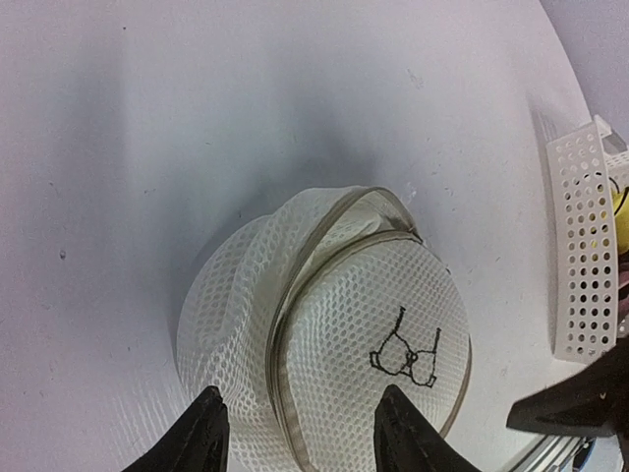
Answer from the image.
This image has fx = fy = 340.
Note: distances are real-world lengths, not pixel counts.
Kindly provide the distance between the spot at pixel (431, 67) and the spot at pixel (366, 364).
Roughly 26.6 cm.
From this vantage point, how far off is the spot at pixel (431, 67)?
Roughly 27.8 cm.
The spot at pixel (160, 62) and the spot at pixel (302, 427): distance?
Roughly 22.9 cm.
need distance the spot at pixel (46, 232) to the spot at pixel (46, 345)
Roughly 6.5 cm.
If I'm looking through this camera, how far away is the spot at pixel (46, 232)?
Roughly 15.3 cm.
Find the depth of the spot at pixel (366, 364).
Roughly 16.6 cm.
Judging by depth only, is the spot at pixel (302, 427) nearer to the viewer than the spot at pixel (160, 62)? Write 1 for yes and 0 for no.
1
Depth reading at the spot at pixel (46, 345)?
Roughly 14.5 cm.
